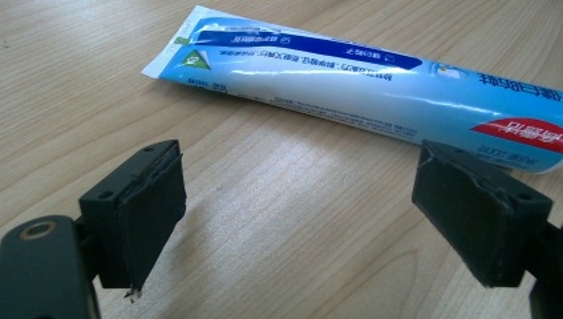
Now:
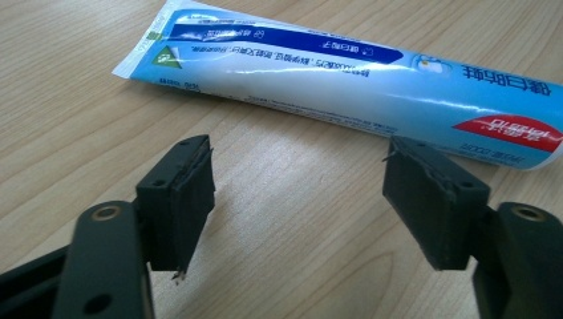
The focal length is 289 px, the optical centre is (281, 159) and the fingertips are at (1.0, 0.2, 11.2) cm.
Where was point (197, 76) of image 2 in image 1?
[225, 77]
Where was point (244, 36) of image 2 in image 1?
[271, 42]
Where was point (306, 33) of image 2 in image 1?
[330, 41]
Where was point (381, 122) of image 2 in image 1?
[402, 125]
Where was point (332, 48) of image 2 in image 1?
[356, 54]
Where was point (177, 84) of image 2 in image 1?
[205, 84]
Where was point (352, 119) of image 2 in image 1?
[373, 121]
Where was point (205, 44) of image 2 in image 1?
[232, 48]
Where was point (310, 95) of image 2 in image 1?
[335, 96]
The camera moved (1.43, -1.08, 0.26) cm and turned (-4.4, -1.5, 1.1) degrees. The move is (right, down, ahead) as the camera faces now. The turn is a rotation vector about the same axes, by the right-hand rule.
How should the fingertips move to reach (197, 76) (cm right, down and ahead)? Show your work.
Match in image 1: (225, 77)
Lens distortion: small
Without the rotation = (225, 77) rotated by (4.4, 1.5, -1.1) degrees = (230, 54)
Shift in x = 230 - 197 = 33 px
Pixels from centre = 230 - 281 = -51 px
Depth = (focal length * move right - pixels from centre * move ahead) / shift = (289 * 1.43 - (-51) * 0.26) / 33 = (413.27 - (-13.26)) / 33 = 426.53 / 33 = 12.9 cm
Right of the camera = (x - centre x) * depth / focal length = (197 - 281) * 12.9 / 289 = -3.7 cm
Down from the camera = (y - centre y) * depth / focal length = (76 - 159) * 12.9 / 289 = -3.7 cm
Offset = (right, down, depth) - fingertips = (-3.7, -3.7, 12.9) - (1.0, 0.2, 11.2) = (-4.7, -3.9, 1.7) cm
Between the fingers? no
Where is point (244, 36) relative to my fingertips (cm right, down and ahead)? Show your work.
Match in image 1: (271, 42)
Lens distortion: small
Without the rotation = (271, 42) rotated by (4.4, 1.5, -1.1) degrees = (276, 16)
Shift in x = 276 - 244 = 32 px
Pixels from centre = 276 - 281 = -5 px
Depth = (focal length * move right - pixels from centre * move ahead) / shift = (289 * 1.43 - (-5) * 0.26) / 32 = (413.27 - (-1.3)) / 32 = 414.57 / 32 = 13.0 cm
Right of the camera = (x - centre x) * depth / focal length = (244 - 281) * 13.0 / 289 = -1.7 cm
Down from the camera = (y - centre y) * depth / focal length = (36 - 159) * 13.0 / 289 = -5.5 cm
Offset = (right, down, depth) - fingertips = (-1.7, -5.5, 13.0) - (1.0, 0.2, 11.2) = (-2.7, -5.7, 1.8) cm
Between the fingers? no
